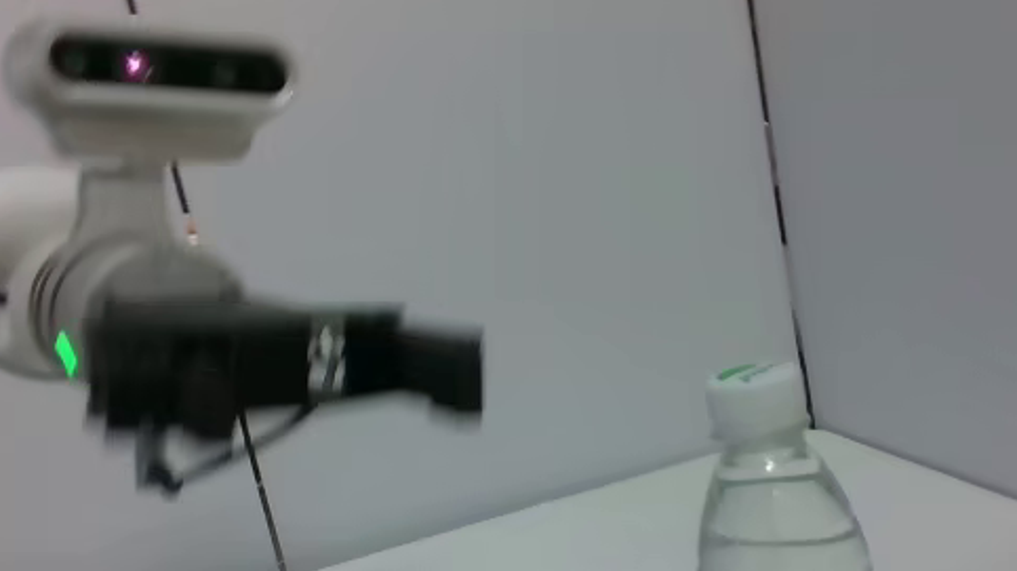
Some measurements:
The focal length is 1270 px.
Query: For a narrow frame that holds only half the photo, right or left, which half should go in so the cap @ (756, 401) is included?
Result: right
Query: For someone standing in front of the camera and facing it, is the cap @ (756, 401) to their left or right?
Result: left
